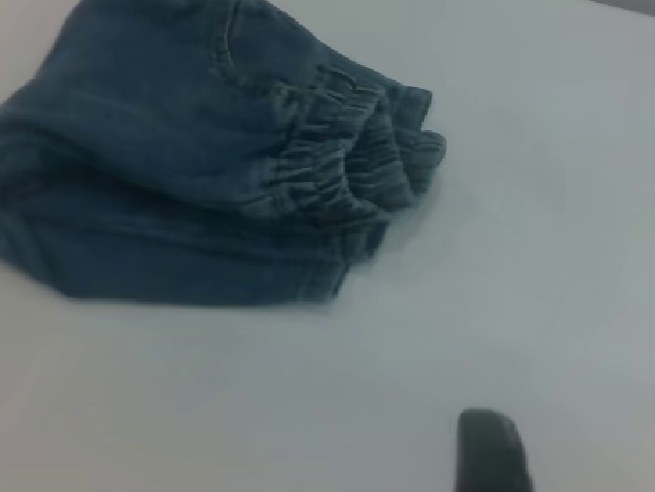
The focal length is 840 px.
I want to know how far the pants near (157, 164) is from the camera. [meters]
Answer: 0.479 meters
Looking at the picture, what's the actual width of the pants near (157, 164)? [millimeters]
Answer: 239 millimeters
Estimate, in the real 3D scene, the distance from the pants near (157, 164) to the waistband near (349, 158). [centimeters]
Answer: 10.9 centimeters
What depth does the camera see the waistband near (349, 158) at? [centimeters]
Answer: 48.7 centimeters
